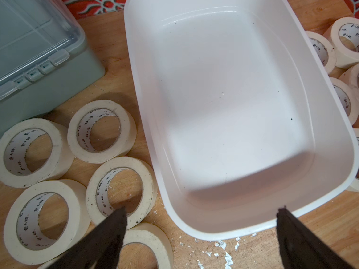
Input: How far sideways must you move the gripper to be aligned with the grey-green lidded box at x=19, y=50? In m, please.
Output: Left by 0.230 meters
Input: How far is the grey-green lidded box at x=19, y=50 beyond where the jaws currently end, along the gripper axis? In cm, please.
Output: Approx. 16.0 centimeters
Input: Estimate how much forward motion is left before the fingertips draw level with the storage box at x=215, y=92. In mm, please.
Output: Approx. 294 millimeters
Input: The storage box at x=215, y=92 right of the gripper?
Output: Yes
